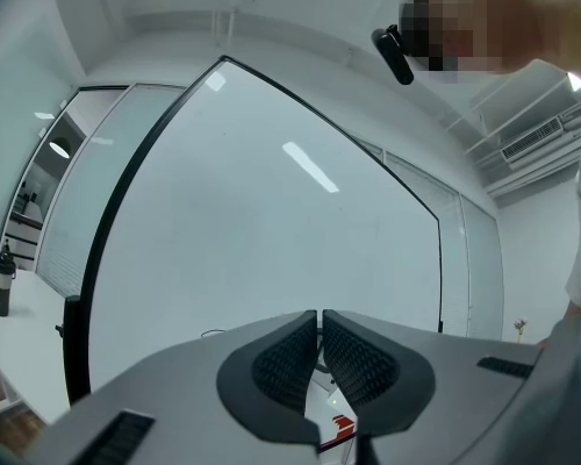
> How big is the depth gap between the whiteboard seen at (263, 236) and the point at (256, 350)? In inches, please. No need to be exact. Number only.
10
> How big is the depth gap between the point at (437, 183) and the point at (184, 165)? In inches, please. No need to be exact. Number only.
40
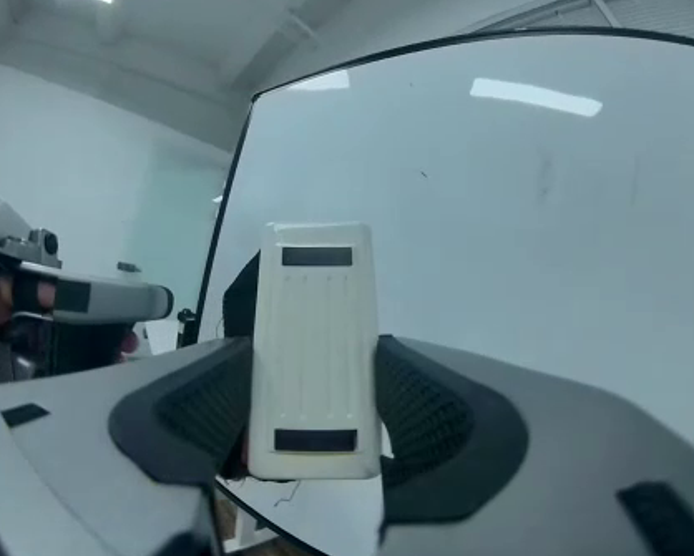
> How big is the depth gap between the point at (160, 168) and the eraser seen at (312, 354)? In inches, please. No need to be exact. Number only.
65
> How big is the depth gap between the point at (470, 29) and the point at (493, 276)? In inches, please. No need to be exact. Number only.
17
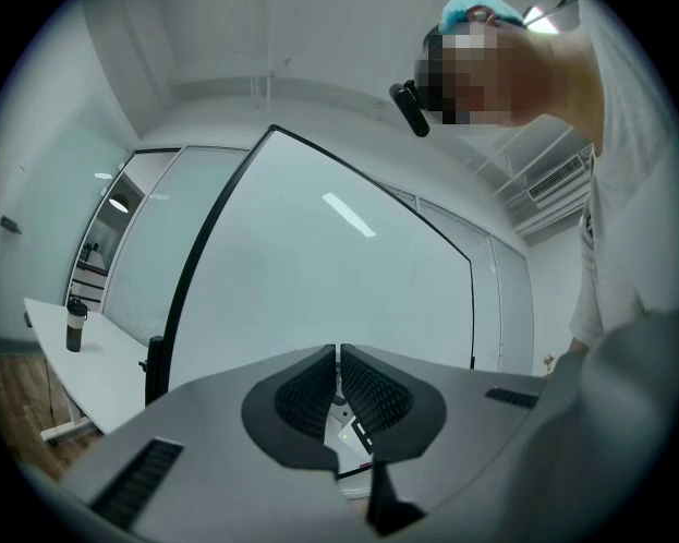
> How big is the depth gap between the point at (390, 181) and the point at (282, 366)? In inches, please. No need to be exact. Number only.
47
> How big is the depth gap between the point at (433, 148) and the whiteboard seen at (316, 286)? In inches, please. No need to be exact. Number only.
49
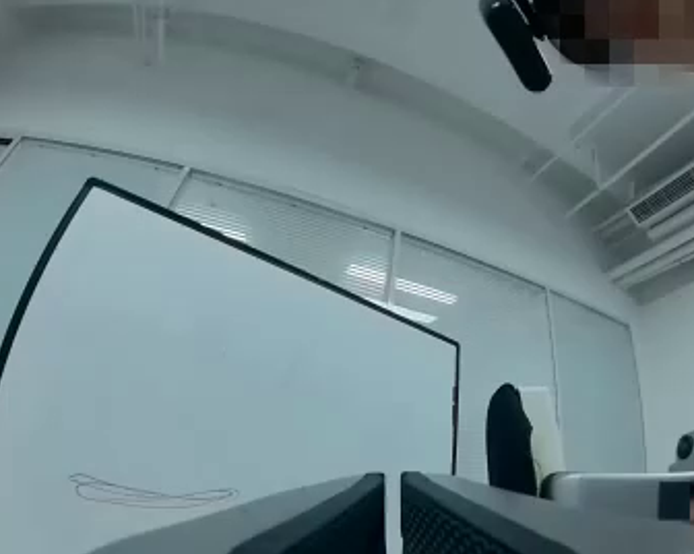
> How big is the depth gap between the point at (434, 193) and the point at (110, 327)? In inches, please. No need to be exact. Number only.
51
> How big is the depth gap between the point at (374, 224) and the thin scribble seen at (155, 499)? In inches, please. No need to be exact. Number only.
45
